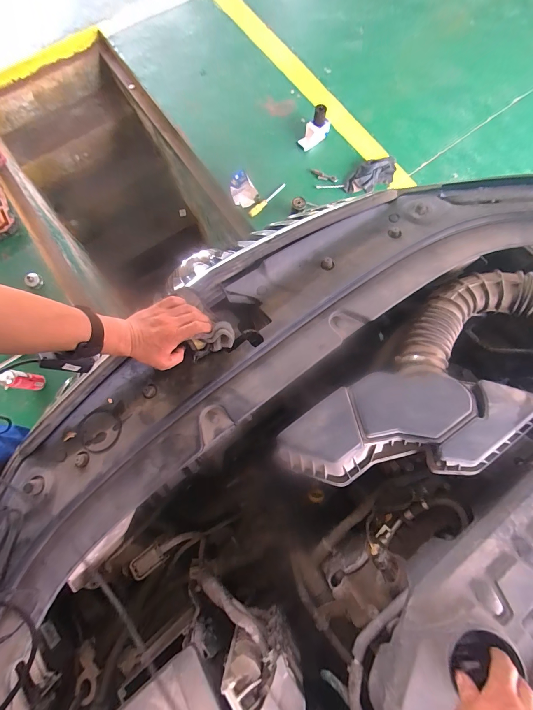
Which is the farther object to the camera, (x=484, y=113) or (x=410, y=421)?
(x=484, y=113)

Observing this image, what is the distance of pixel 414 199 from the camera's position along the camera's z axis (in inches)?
24.90

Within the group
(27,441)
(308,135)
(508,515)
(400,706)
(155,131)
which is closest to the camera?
(400,706)

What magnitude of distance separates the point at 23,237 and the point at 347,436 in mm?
1713

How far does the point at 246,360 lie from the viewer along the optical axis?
1.728 ft

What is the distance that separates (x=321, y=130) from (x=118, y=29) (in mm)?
1387

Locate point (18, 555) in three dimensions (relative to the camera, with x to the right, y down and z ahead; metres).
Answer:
(-0.388, 0.314, 0.455)

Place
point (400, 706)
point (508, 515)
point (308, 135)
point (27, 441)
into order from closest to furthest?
point (400, 706) < point (508, 515) < point (27, 441) < point (308, 135)

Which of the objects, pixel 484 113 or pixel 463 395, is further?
pixel 484 113

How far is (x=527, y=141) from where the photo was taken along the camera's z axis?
1496 millimetres

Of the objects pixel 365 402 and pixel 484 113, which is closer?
pixel 365 402

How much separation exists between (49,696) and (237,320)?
66.8 cm

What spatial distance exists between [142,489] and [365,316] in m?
0.482

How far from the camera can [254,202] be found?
4.640 feet

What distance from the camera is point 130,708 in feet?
1.239

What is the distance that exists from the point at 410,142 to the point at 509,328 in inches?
55.11

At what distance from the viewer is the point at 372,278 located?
56.0 centimetres

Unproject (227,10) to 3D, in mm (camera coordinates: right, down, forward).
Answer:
(-227, -2038, 1714)

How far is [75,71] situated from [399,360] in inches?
94.14

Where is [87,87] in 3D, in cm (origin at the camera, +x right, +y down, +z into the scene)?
(-105.9, -157.9, 171.5)

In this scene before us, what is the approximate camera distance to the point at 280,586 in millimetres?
635

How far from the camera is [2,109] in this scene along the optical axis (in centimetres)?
169.2

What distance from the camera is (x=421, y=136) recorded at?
1522mm
